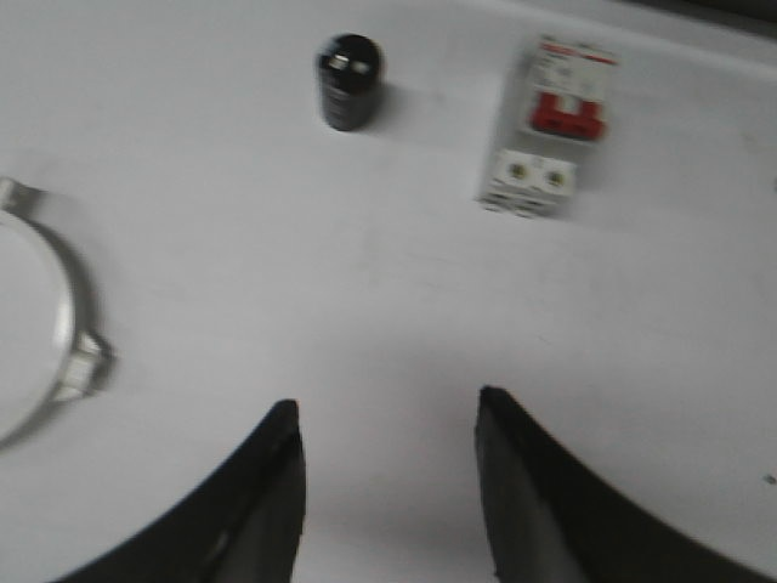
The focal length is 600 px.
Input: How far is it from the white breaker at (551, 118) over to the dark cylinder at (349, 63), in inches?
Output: about 3.7 in
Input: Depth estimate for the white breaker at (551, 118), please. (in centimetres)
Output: about 25.1 cm
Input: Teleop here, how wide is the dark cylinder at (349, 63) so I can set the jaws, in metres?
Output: about 0.029 m
